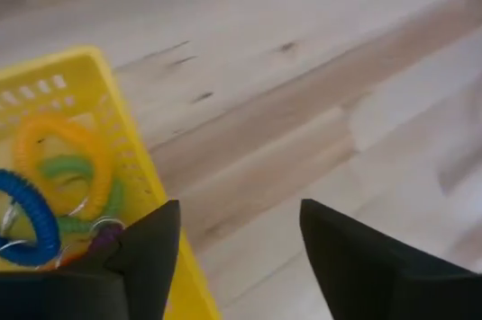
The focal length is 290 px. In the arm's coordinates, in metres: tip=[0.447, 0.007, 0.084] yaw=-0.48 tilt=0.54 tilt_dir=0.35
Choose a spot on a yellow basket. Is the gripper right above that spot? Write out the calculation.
Yellow basket: pixel (64, 83)
Where the gripper would land: (181, 195)
Error right in the image ~ -0.066 m
Error up in the image ~ 0.056 m
Image right, in the arm's axes = (cos(yaw), sin(yaw)) = (cos(-0.48), sin(-0.48)) = (0.887, -0.462)
Image up, in the arm's axes = (-sin(yaw), cos(yaw)) = (0.462, 0.887)
Move = error right * image right + error up * image up = -0.066 * (0.887, -0.462) + 0.056 * (0.462, 0.887) = (-0.033, 0.080) m
Target = tip + move = (0.447, 0.007) + (-0.033, 0.080) = (0.414, 0.087) m
Distance to move = sqrt((-0.033)**2 + 0.080**2) = 0.087 m
Lined up (within 0.02 m)? 0.087 >= 0.02, so no
